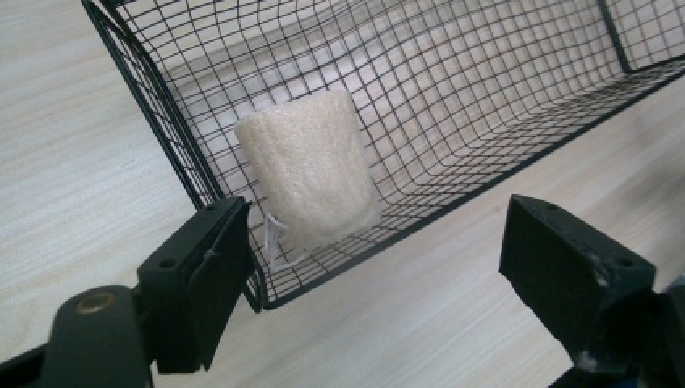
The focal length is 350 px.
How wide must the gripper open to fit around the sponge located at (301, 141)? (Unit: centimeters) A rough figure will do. Around 5 cm
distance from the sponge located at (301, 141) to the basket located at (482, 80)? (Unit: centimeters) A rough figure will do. Around 18 cm
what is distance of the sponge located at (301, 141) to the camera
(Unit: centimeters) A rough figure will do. Around 17 cm
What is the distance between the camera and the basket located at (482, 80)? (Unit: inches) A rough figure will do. Around 11 in
